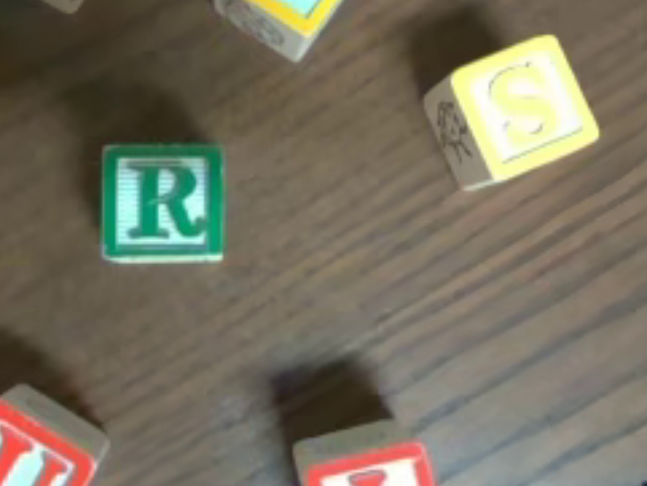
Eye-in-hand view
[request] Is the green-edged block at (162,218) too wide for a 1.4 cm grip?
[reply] yes
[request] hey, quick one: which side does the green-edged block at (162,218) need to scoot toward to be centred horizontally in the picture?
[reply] right
